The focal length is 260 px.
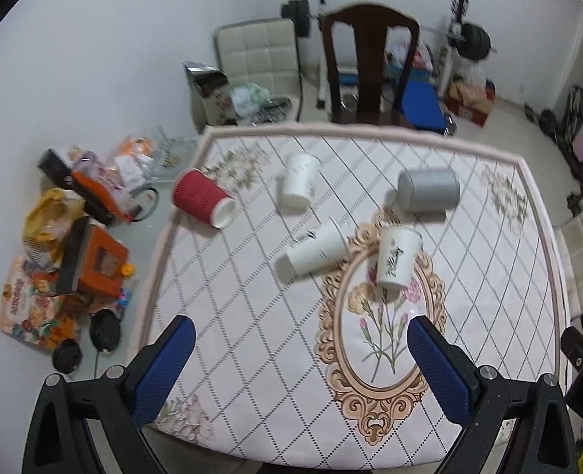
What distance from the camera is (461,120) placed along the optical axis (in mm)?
1604

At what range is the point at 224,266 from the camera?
0.448 m

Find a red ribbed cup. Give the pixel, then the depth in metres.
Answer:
(203, 198), 0.440 metres

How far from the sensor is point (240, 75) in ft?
3.683

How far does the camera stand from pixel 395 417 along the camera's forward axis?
0.973 ft

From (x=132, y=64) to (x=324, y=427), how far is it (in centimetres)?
101.2

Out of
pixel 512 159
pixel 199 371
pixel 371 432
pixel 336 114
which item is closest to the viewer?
pixel 371 432

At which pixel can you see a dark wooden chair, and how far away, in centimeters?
[367, 61], 88.8 centimeters

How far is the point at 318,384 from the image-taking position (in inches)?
13.35

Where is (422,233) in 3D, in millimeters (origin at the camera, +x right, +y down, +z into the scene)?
(240, -8, 433)

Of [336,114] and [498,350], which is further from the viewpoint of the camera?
[336,114]

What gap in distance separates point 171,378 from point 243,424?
32.7 cm

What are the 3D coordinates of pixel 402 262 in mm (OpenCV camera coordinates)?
(162, 37, 353)

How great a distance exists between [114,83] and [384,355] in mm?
918

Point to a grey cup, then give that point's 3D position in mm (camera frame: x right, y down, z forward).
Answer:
(428, 190), at (234, -81, 394)

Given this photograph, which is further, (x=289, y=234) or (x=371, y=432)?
(x=289, y=234)

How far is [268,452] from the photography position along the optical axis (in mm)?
291

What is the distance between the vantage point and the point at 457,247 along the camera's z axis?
0.411m

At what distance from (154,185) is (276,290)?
0.416 meters

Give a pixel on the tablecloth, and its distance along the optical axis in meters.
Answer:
(487, 276), 0.375 meters

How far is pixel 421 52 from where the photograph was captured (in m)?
1.340
